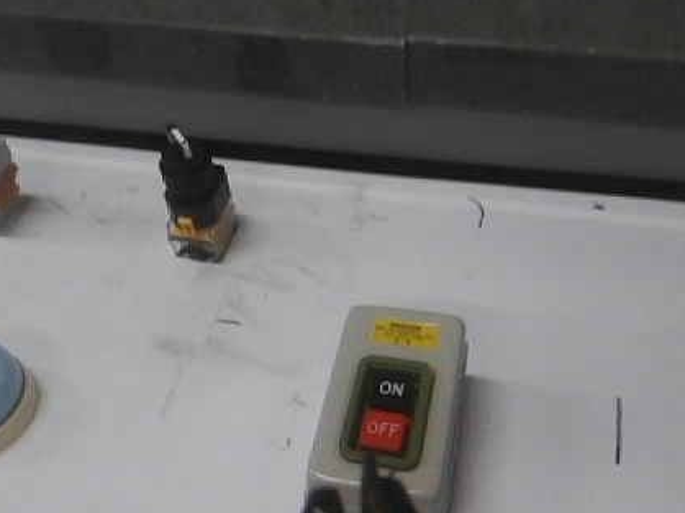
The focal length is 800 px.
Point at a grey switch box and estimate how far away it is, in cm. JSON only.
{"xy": [382, 420], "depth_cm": 32.8}
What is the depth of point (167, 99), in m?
0.50
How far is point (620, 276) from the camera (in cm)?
44.2
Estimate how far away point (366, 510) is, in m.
0.10
